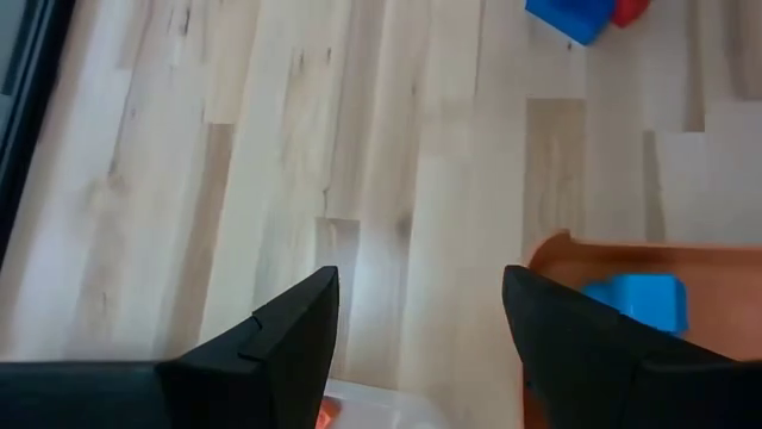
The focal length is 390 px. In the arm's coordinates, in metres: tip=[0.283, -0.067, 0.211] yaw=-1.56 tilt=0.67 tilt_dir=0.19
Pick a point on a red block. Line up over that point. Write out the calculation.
Red block: at (623, 19)
Spot straight below the gripper: (436, 321)
Error right in the picture ≈ 0.167 m
Error up in the picture ≈ 0.237 m
Picture right, in the arm's axes = (cos(yaw), sin(yaw)) = (cos(-1.56), sin(-1.56)) = (0.011, -1.000)
Picture up, in the arm's axes = (-sin(yaw), cos(yaw)) = (1.000, 0.011)
Move = error right * picture right + error up * picture up = 0.167 * (0.011, -1.000) + 0.237 * (1.000, 0.011) = (0.239, -0.164) m
Goal = tip + move = (0.283, -0.067) + (0.239, -0.164) = (0.522, -0.231) m
Length of the move = sqrt(0.239^2 + (-0.164)^2) = 0.290 m
Lined up before the move (within 0.02 m)? 0.290 >= 0.02, so no
